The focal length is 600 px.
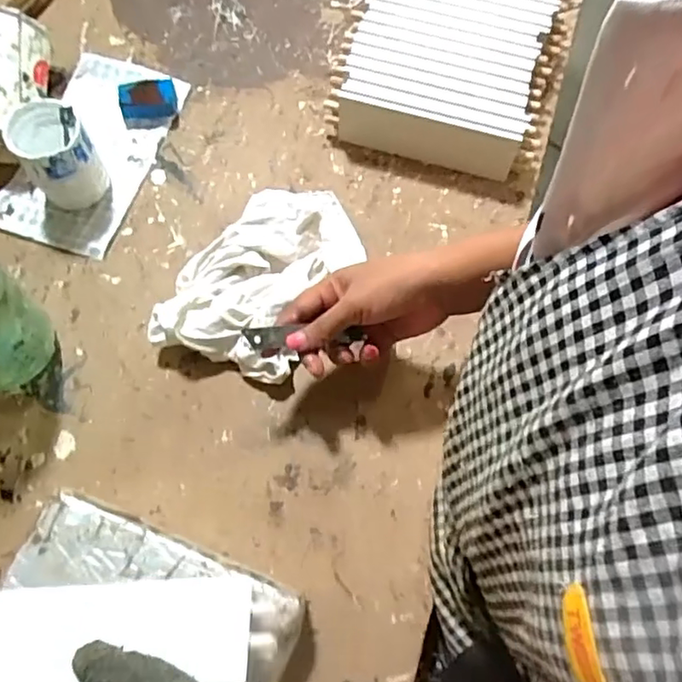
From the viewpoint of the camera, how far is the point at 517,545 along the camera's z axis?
0.309m

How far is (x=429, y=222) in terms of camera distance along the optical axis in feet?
1.972

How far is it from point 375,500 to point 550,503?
0.821ft

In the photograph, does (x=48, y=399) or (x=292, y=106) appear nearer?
(x=48, y=399)

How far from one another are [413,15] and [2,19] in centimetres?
40.7

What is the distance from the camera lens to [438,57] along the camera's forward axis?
0.598 meters

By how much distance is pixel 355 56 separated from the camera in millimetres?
602

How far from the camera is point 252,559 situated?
0.486 m

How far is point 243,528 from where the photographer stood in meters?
0.495

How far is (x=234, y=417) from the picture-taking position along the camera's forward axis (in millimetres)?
529

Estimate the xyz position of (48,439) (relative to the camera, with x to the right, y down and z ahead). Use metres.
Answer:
(-0.255, 0.086, 0.524)

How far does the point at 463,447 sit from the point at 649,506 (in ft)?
0.553

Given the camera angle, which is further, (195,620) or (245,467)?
(245,467)

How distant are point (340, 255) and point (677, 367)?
1.175ft

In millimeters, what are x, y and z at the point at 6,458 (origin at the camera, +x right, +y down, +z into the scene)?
(-287, 101, 518)

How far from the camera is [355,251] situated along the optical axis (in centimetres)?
54.2

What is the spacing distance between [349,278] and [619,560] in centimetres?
29.4

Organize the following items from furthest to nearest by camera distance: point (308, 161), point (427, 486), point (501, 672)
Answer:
point (308, 161)
point (427, 486)
point (501, 672)

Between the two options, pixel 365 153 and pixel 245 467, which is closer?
pixel 245 467

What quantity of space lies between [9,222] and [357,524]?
1.473 ft

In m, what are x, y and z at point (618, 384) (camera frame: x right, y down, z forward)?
(0.107, 0.017, 0.232)

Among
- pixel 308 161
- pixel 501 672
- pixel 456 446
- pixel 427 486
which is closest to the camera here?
pixel 456 446

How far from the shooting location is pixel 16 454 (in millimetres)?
518
